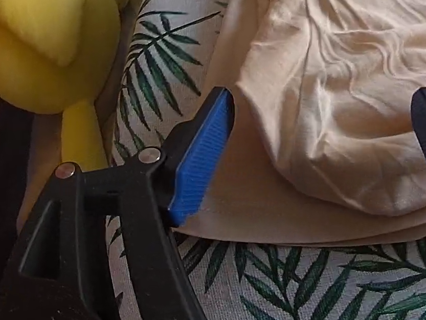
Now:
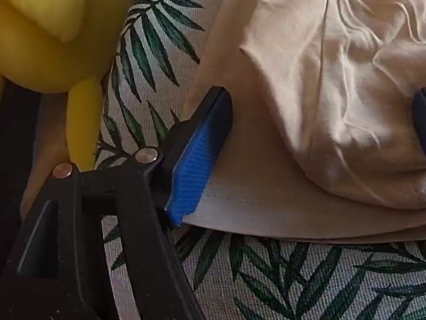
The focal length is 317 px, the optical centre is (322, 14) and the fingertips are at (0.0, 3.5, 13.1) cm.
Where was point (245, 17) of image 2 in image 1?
[240, 58]
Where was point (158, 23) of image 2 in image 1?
[160, 58]
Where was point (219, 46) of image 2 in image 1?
[216, 79]
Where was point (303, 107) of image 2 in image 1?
[283, 132]
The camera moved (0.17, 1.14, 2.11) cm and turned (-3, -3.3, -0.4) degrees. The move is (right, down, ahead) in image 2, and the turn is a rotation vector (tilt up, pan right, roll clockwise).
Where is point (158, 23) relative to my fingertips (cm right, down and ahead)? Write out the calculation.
Same point in image 1: (160, 58)
Lens distortion: noticeable, but triangulation still works here
Corrected for the turn = (160, 58) rotated by (3, 3.3, 0.4) degrees = (183, 39)
Shift in x = 183 - 158 = 25 px
Pixels from centre = 183 - 322 = -139 px
Depth = (focal length * move right - pixels from centre * move ahead) / shift = (317 * 0.17 - (-139) * 2.11) / 25 = (53.89 - (-293.29)) / 25 = 347.18 / 25 = 13.9 cm
Right of the camera ≈ -7.9 cm
Down from the camera ≈ 0.4 cm
From the fingertips = (right, down, depth) - fingertips = (-7.9, 0.4, 13.9) - (0.0, 3.5, 13.1) = (-7.9, -3.1, 0.8) cm
Is that point where the fingertips would close? no
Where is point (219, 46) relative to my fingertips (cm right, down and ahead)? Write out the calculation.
Same point in image 1: (216, 79)
Lens distortion: small
Corrected for the turn = (216, 79) rotated by (3, 3.3, 0.4) degrees = (236, 60)
Shift in x = 236 - 219 = 17 px
Pixels from centre = 236 - 322 = -86 px
Depth = (focal length * move right - pixels from centre * move ahead) / shift = (317 * 0.17 - (-86) * 2.11) / 17 = (53.89 - (-181.46)) / 17 = 235.35 / 17 = 13.8 cm
Right of the camera ≈ -4.7 cm
Down from the camera ≈ 1.4 cm
From the fingertips = (right, down, depth) - fingertips = (-4.7, 1.4, 13.8) - (0.0, 3.5, 13.1) = (-4.7, -2.1, 0.7) cm
Is that point where the fingertips would close? maybe
